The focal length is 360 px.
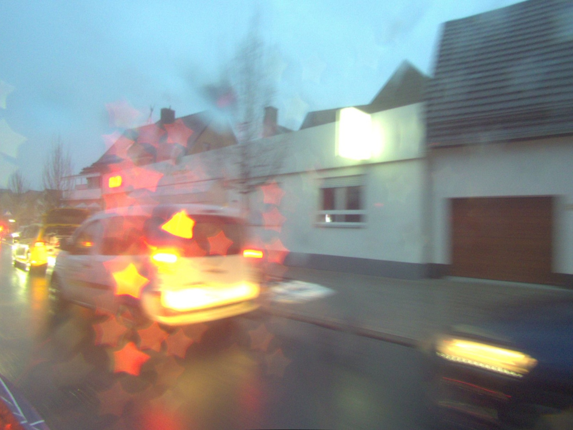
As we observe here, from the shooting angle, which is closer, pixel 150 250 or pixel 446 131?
pixel 150 250

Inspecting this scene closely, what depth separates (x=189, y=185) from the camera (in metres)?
16.8

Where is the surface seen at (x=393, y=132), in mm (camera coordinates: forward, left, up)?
(10029, -3013, 2255)

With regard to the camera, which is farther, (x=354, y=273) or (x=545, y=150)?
(x=354, y=273)

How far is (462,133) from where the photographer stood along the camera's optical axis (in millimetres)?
9031

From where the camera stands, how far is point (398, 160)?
10.0 metres

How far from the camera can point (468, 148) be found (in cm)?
917

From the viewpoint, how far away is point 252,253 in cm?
525

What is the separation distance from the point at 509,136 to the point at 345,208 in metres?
4.81

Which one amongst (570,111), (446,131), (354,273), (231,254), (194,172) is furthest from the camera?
(194,172)

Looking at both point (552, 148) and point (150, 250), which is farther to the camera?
point (552, 148)

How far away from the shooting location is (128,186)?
23.0 m

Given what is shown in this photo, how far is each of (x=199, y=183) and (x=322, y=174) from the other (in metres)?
6.73

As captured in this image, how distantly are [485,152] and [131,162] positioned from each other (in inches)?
1139

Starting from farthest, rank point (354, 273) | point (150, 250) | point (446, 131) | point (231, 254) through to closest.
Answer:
1. point (354, 273)
2. point (446, 131)
3. point (231, 254)
4. point (150, 250)

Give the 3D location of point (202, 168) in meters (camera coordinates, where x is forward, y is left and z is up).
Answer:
(16.92, 3.95, 2.13)

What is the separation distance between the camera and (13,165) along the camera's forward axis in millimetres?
40416

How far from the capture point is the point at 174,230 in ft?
14.4

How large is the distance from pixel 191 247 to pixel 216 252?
0.45 m

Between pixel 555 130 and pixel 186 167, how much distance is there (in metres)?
14.9

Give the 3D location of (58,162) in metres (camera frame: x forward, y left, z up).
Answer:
(23.24, 14.73, 3.27)

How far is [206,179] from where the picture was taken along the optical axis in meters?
16.7

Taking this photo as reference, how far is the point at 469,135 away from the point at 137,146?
31028 mm
